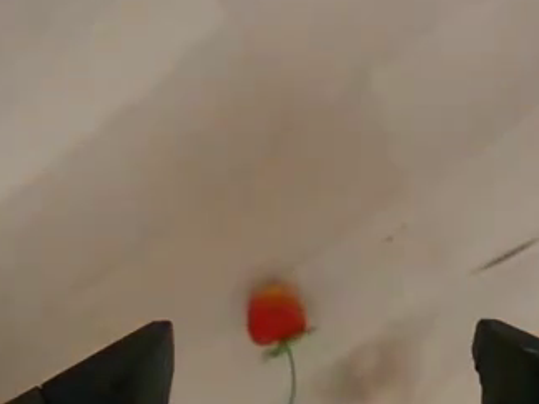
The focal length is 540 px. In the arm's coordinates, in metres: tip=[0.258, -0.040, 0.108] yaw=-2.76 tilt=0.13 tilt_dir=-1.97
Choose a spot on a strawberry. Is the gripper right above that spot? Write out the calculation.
Strawberry: at (276, 315)
Spot straight below the gripper: (260, 226)
Gap right in the picture ≈ 0.006 m
Gap up in the picture ≈ -0.035 m
Picture right, in the arm's axes = (cos(yaw), sin(yaw)) = (cos(-2.76), sin(-2.76)) = (-0.928, -0.372)
Picture up, in the arm's axes = (-sin(yaw), cos(yaw)) = (0.372, -0.928)
Move = gap right · picture right + gap up · picture up = 0.006 · (-0.928, -0.372) + (-0.035) · (0.372, -0.928) = (-0.019, 0.030) m
Target = tip + move = (0.258, -0.040) + (-0.019, 0.030) = (0.239, -0.010) m
Distance to move = √((-0.019)² + 0.030²) = 0.036 m
Lined up (within 0.02 m)? 0.036 ≥ 0.02, so no
